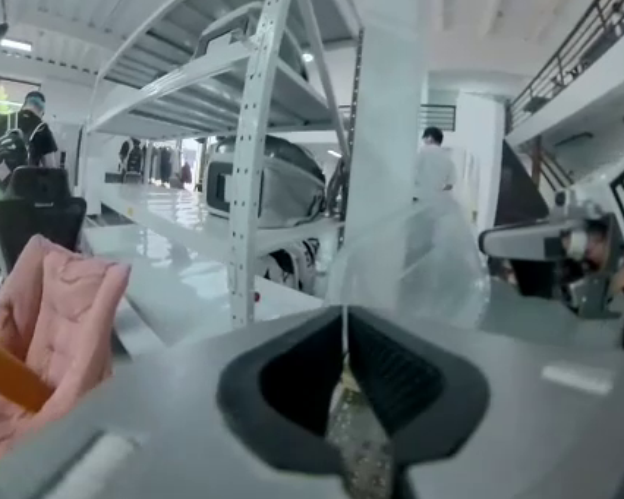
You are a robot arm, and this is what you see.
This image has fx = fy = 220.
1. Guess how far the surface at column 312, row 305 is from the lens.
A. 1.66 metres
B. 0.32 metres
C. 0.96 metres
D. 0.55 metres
C
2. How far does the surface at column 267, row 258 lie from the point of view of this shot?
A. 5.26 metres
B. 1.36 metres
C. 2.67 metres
B
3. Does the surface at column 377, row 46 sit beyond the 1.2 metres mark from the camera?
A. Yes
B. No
B
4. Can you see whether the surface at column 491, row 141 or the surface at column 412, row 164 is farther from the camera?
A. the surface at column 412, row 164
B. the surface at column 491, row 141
B
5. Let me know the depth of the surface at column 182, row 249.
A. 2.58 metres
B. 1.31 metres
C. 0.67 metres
B
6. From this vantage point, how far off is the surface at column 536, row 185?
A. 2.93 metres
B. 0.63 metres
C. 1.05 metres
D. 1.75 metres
A
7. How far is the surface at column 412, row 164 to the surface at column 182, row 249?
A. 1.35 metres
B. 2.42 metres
A
